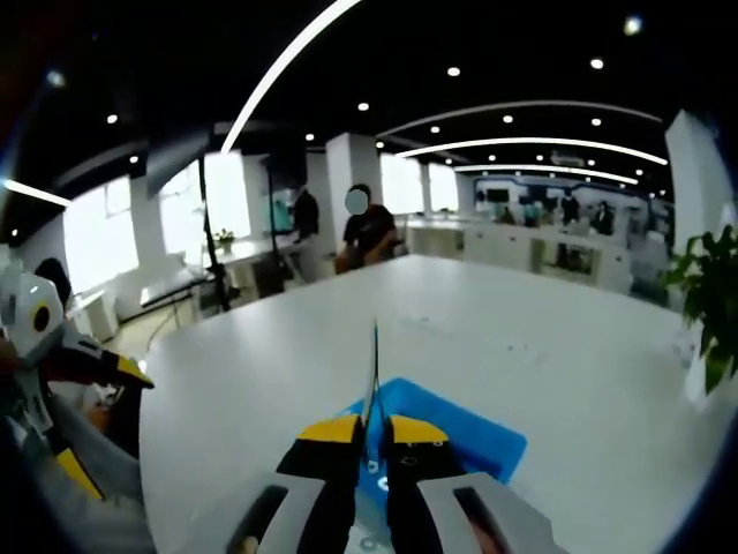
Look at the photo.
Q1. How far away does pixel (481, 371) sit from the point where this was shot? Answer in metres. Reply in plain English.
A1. In camera coordinates, pixel (481, 371) has a depth of 0.35 m.

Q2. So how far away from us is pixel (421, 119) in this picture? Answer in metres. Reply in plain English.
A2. Seen from the camera, pixel (421, 119) lies at a depth of 3.10 m.

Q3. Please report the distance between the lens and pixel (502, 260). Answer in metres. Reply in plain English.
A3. The estimated depth of pixel (502, 260) from the camera is 2.31 m.

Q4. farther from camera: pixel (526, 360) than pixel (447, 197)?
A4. no

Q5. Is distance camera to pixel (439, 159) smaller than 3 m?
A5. no

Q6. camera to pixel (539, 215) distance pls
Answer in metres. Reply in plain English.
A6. The photo places pixel (539, 215) at a depth of 4.05 m.

